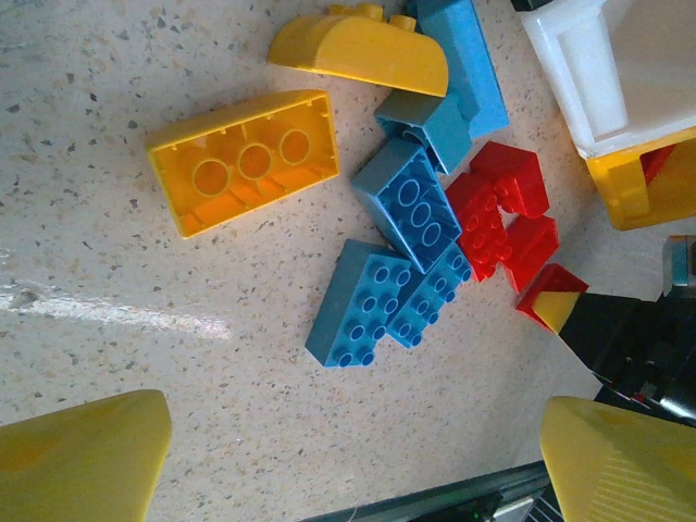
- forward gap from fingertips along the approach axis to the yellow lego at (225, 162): 3 in
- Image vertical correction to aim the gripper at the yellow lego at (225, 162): Up
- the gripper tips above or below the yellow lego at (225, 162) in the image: Below
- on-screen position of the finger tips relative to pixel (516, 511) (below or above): Above
